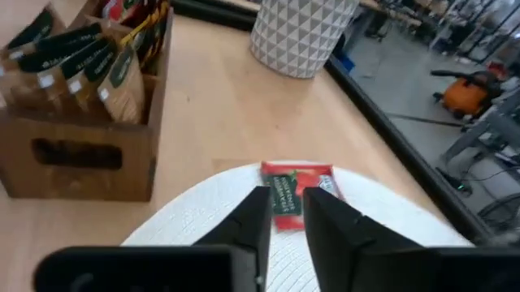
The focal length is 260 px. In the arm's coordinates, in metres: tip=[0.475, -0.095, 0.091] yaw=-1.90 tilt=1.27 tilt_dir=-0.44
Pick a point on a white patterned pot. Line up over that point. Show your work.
White patterned pot: at (301, 32)
Going straight down, the gripper lands at: (230, 283)
Offset right in the image ≈ 0.048 m
Offset up in the image ≈ 0.300 m
Image right, in the arm's axes = (cos(yaw), sin(yaw)) = (cos(-1.90), sin(-1.90)) = (-0.323, -0.946)
Image up, in the arm's axes = (-sin(yaw), cos(yaw)) = (0.946, -0.323)
Move = offset right × image right + offset up × image up = 0.048 × (-0.323, -0.946) + 0.300 × (0.946, -0.323) = (0.268, -0.142) m
Goal = tip + move = (0.475, -0.095) + (0.268, -0.142) = (0.743, -0.237) m
Distance to move = √(0.268² + (-0.142)²) = 0.303 m
Lined up before the move (within 0.02 m)? 0.303 ≥ 0.02, so no
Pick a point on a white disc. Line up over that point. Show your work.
White disc: at (203, 219)
Going straight down, the gripper lands at: (230, 283)
Offset right in the image ≈ -0.024 m
Offset up in the image ≈ 0.037 m
Image right, in the arm's axes = (cos(yaw), sin(yaw)) = (cos(-1.90), sin(-1.90)) = (-0.323, -0.946)
Image up, in the arm's axes = (-sin(yaw), cos(yaw)) = (0.946, -0.323)
Move = offset right × image right + offset up × image up = -0.024 × (-0.323, -0.946) + 0.037 × (0.946, -0.323) = (0.043, 0.011) m
Goal = tip + move = (0.475, -0.095) + (0.043, 0.011) = (0.518, -0.084) m
Distance to move = √(0.043² + 0.011²) = 0.044 m
Lined up before the move (within 0.02 m)? 0.044 ≥ 0.02, so no
